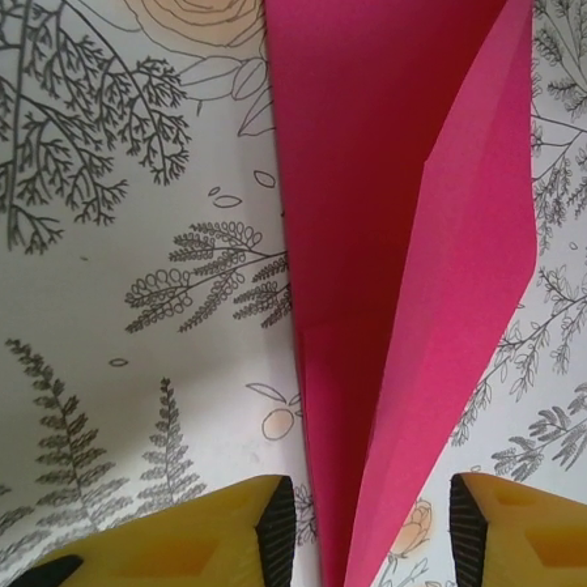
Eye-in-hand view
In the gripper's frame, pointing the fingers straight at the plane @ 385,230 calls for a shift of 0.1 in right and 1.3 in up.
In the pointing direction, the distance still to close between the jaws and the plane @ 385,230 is 2.4 in.
